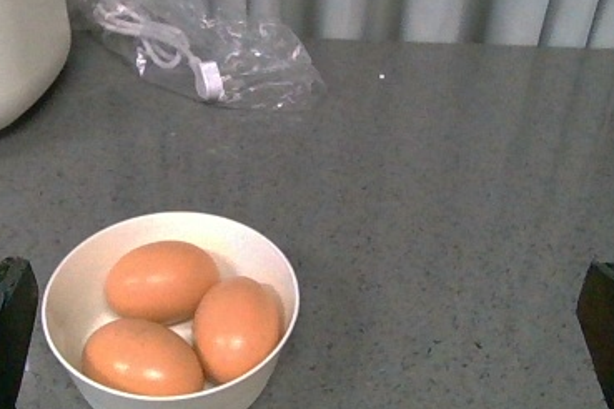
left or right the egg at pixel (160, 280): left
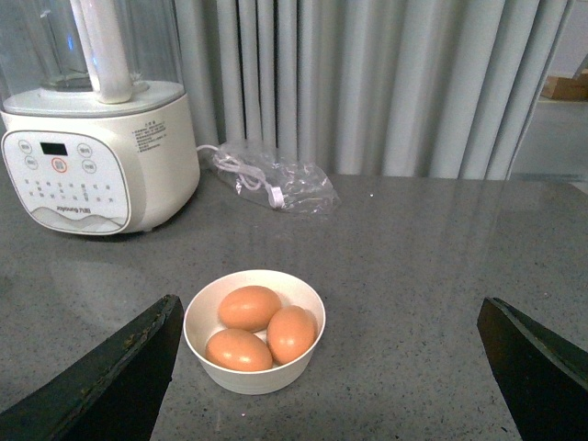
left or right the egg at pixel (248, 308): left
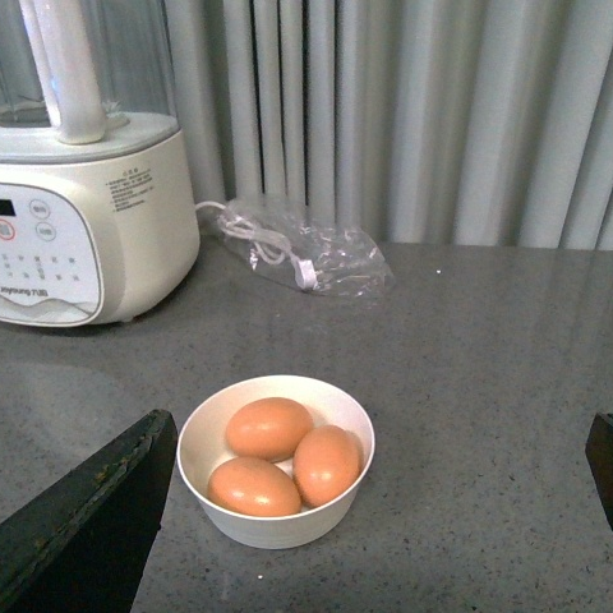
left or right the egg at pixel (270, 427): left
